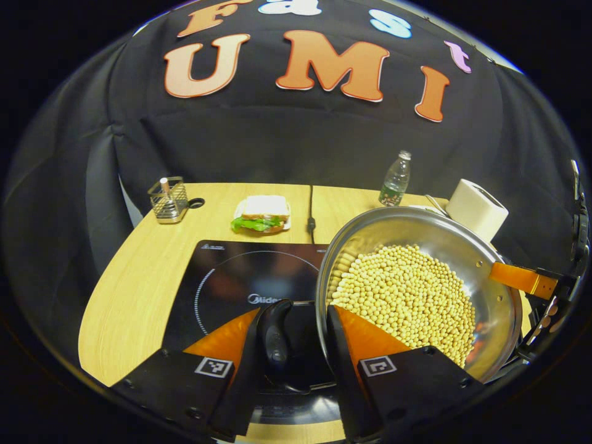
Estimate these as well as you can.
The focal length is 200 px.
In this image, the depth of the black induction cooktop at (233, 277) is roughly 11in.
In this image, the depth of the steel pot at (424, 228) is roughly 9in.
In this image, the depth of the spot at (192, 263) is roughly 12in.
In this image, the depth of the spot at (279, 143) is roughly 25in.
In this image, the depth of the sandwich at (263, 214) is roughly 18in.
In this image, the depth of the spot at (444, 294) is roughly 7in.
